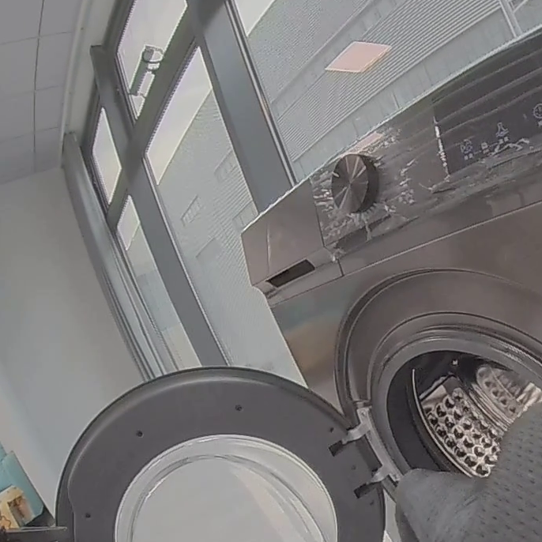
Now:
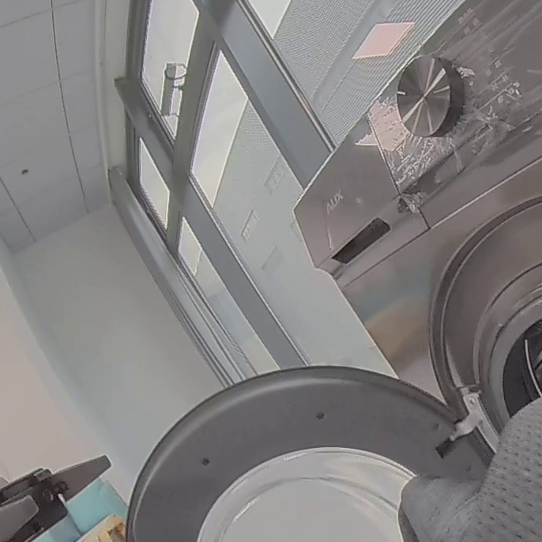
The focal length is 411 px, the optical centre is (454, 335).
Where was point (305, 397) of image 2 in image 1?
[229, 391]
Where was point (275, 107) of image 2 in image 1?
[237, 106]
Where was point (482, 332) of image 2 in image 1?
[374, 360]
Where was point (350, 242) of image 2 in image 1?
[283, 272]
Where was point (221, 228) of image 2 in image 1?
[163, 210]
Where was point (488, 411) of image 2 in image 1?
[375, 423]
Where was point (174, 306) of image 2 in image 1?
[103, 282]
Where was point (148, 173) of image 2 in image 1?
[102, 144]
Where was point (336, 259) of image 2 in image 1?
[269, 282]
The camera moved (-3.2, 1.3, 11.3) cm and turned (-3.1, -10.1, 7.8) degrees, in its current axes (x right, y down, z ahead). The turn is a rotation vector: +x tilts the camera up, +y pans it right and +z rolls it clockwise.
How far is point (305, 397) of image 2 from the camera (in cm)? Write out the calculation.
Match in image 1: (229, 391)
Lens distortion: too large to triangulate
Depth ≈ 40.4 cm
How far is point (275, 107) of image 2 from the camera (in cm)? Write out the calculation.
Match in image 1: (237, 106)
Lens distortion: too large to triangulate
Depth ≈ 125.2 cm
